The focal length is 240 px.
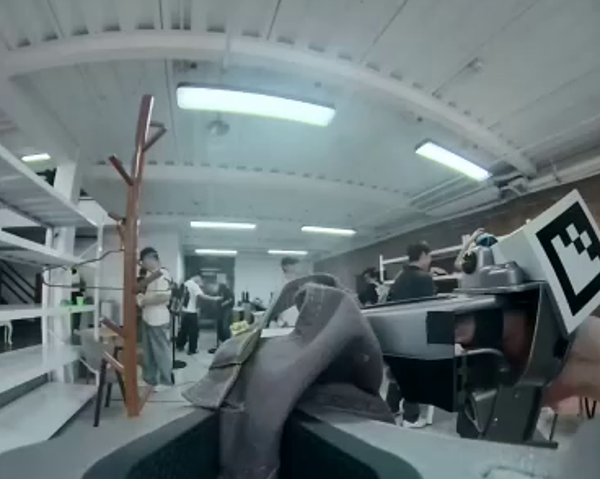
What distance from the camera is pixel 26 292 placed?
10.016ft

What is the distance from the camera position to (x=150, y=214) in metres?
4.54

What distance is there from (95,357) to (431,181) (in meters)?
4.88

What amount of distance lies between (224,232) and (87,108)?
3456 mm

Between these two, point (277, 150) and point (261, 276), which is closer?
point (277, 150)

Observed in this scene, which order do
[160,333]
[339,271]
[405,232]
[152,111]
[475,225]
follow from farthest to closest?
1. [339,271]
2. [405,232]
3. [475,225]
4. [160,333]
5. [152,111]

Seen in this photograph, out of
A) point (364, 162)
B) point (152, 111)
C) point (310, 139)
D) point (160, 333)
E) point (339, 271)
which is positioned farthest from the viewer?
point (339, 271)

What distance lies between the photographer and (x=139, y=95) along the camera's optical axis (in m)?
1.82

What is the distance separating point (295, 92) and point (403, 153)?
68.24 inches

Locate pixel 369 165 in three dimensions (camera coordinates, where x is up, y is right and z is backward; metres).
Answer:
(1.044, 0.980, -3.498)

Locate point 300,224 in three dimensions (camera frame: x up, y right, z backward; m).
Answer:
(0.344, 0.023, -5.505)

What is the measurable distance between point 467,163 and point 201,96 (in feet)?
9.18

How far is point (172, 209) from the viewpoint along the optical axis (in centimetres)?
446.7

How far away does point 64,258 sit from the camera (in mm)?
1346

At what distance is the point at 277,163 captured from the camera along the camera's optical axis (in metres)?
3.37

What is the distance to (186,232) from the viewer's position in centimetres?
474.0

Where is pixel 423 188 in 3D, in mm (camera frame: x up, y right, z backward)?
(899, 2100, -4166)

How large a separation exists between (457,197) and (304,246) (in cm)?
315.2

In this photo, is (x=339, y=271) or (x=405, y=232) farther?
(x=339, y=271)

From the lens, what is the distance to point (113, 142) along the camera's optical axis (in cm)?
234.1

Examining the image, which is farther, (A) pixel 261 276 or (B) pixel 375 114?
(A) pixel 261 276

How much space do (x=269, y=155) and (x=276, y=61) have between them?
159.9 centimetres

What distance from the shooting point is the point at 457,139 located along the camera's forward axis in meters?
2.81
